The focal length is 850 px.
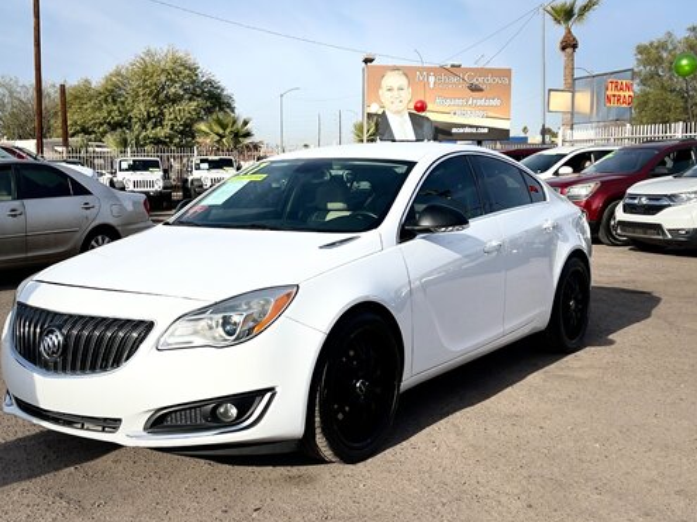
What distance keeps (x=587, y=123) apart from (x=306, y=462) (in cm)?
3548

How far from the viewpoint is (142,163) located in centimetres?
3018

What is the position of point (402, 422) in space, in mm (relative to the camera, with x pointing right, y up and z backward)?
(291, -890, -4722)

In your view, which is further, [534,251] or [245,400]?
[534,251]

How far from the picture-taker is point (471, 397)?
5.22 meters

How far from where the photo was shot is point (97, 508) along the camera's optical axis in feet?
11.8

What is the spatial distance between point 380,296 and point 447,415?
109 centimetres

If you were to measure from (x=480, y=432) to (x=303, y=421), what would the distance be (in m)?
1.24

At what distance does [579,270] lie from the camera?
640cm

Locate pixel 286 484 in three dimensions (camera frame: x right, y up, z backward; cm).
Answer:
(-28, -100, -383)

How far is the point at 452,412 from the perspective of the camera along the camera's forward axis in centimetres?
491

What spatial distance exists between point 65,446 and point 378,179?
7.40 feet

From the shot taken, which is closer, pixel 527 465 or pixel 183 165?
pixel 527 465

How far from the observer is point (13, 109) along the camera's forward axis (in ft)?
225

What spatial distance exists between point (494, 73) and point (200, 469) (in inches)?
2114

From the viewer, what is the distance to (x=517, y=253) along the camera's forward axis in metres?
5.48

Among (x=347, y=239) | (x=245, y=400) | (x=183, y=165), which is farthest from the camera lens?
(x=183, y=165)

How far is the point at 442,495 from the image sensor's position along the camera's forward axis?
12.3ft

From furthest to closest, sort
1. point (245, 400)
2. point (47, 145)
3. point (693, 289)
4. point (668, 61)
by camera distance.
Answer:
point (668, 61) > point (47, 145) > point (693, 289) > point (245, 400)

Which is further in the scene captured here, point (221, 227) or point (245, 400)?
point (221, 227)

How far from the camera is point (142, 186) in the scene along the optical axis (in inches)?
987

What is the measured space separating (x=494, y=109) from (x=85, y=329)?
53577 millimetres

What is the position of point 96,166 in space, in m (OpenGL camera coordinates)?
(-9.97, 3.73, -33.06)
